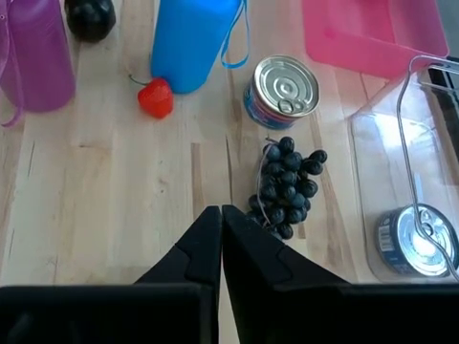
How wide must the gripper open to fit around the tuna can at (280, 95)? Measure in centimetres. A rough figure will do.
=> Approx. 8 centimetres
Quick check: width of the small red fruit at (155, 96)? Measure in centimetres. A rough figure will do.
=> Approx. 4 centimetres
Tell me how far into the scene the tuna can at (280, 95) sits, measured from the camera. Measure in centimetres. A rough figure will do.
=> Approx. 37 centimetres
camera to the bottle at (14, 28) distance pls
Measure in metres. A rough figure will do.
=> Approx. 0.22 metres
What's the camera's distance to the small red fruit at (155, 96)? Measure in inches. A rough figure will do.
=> Approx. 13 inches
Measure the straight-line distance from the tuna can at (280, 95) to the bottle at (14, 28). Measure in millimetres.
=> Approx. 272 millimetres
